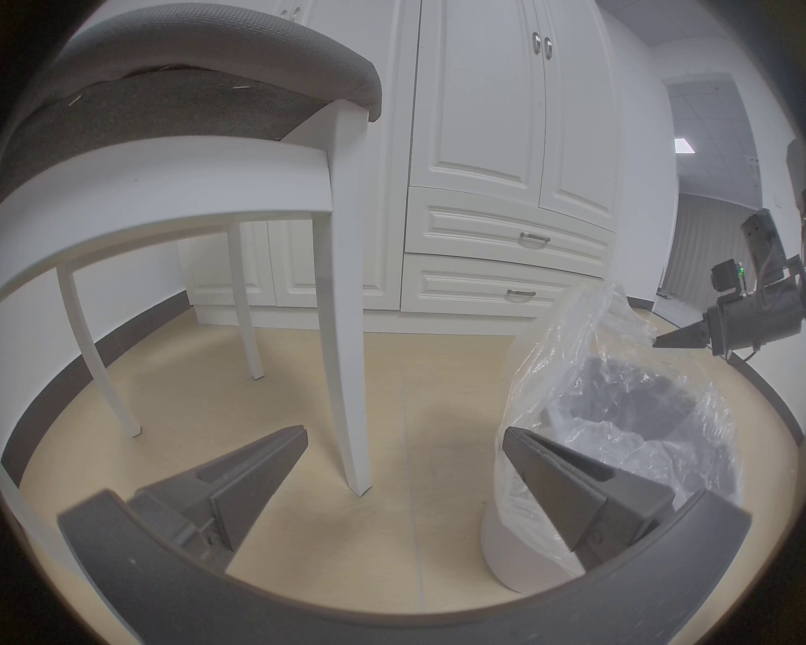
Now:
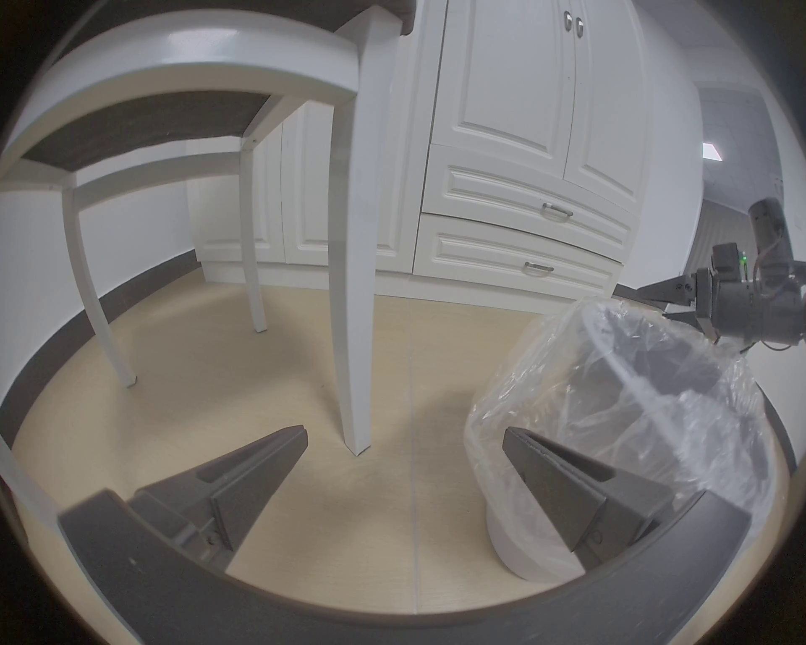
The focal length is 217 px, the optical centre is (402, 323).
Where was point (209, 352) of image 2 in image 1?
[210, 401]
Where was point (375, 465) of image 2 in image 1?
[377, 503]
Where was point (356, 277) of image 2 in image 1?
[348, 363]
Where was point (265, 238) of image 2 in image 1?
[256, 283]
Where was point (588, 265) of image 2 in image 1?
[569, 285]
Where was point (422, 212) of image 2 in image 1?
[405, 252]
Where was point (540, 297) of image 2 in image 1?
[524, 321]
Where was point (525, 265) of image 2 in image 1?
[508, 292]
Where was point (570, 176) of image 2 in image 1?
[545, 203]
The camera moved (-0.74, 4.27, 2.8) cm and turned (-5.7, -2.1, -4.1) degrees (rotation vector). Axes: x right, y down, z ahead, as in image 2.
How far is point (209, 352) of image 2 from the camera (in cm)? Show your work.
Match in image 1: (210, 401)
Lens distortion: too large to triangulate
Depth by eye: about 37.3 cm
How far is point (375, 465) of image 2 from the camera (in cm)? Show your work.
Match in image 1: (377, 503)
Lens distortion: too large to triangulate
Depth by eye: about 25.2 cm
